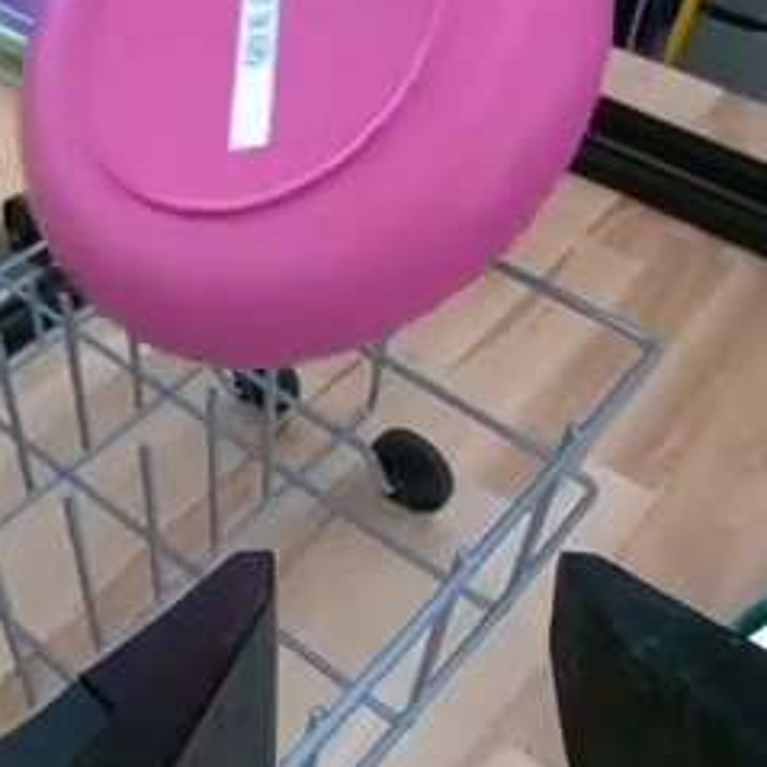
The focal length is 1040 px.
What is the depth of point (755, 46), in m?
2.261
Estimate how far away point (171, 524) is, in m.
0.483
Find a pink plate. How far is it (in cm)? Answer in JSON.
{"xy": [319, 43], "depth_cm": 28.2}
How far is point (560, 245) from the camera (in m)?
0.646
